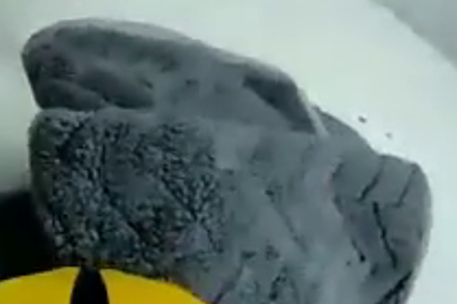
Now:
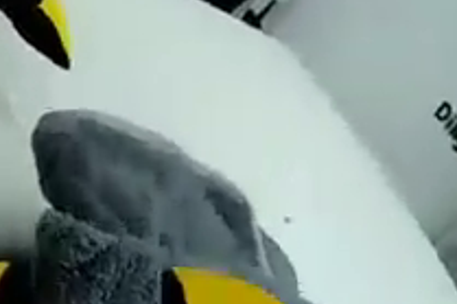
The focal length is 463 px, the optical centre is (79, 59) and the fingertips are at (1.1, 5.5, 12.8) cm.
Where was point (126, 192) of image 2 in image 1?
[118, 78]
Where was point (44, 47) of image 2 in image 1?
out of view
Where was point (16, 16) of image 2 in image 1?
out of view
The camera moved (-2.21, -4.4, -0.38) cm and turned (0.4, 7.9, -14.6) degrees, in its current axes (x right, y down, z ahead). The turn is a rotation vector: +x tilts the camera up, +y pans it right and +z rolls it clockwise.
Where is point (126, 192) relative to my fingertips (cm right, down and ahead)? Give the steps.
Same point in image 1: (118, 78)
Lens distortion: small
With the camera's turn undone = (118, 78) rotated by (-0.4, -7.9, 14.6) degrees = (48, 82)
Disparity in y = 82 - 192 = -110 px
Pixels from centre = 82 - 59 = 23 px
Depth = (focal length * move down - pixels from centre * move ahead) / disparity = (463 * (-4.4) - 23 * (-0.38)) / (-110) = (-2037.2 - (-8.74)) / (-110) = -2028.46 / (-110) = 18.4 cm
Right of the camera ≈ 2.0 cm
Down from the camera ≈ 5.5 cm
Offset = (right, down, depth) - fingertips = (2.0, 5.5, 18.4) - (1.1, 5.5, 12.8) = (0.9, 0.0, 5.6) cm
Between the fingers? no
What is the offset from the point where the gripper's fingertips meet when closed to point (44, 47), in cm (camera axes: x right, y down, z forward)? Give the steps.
Same point in image 1: out of view, so can't triangulate
Estimated depth ≈ 30.6 cm
Right of the camera = (x - centre x) * depth / focal length = (44 - 79) * 30.6 / 463 = -2.3 cm
Down from the camera = (y - centre y) * depth / focal length = (47 - 59) * 30.6 / 463 = -0.8 cm
Offset = (right, down, depth) - fingertips = (-2.3, -0.8, 30.6) - (1.1, 5.5, 12.8) = (-3.4, -6.3, 17.8) cm
Between the fingers? no
